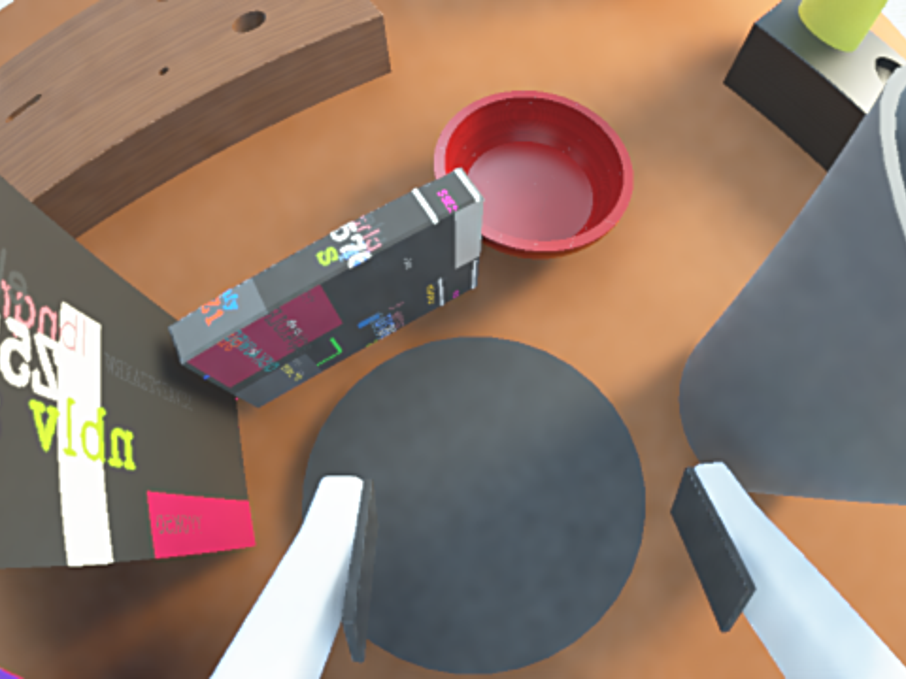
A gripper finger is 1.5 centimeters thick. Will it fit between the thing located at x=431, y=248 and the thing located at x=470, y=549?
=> nope
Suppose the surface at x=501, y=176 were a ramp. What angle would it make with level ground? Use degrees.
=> approximately 0 deg
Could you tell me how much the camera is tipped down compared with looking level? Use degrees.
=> approximately 72 deg
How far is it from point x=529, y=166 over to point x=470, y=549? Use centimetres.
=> approximately 12.8 centimeters
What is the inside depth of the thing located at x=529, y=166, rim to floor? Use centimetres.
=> approximately 1.7 centimeters
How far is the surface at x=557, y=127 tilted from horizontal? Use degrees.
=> approximately 65 deg
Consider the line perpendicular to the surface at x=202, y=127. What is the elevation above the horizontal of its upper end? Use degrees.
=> approximately 0 deg
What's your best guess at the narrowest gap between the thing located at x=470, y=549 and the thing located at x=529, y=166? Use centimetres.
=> approximately 2.5 centimeters
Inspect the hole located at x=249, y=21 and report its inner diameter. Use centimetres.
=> approximately 1.4 centimeters
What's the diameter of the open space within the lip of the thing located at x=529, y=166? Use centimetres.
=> approximately 5.8 centimeters
